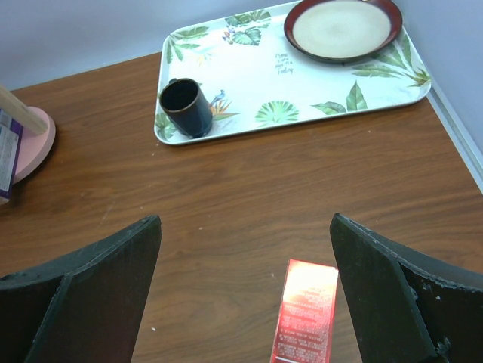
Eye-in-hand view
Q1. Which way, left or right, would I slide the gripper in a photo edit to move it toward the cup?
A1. Left.

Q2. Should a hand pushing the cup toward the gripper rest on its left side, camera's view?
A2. Yes.

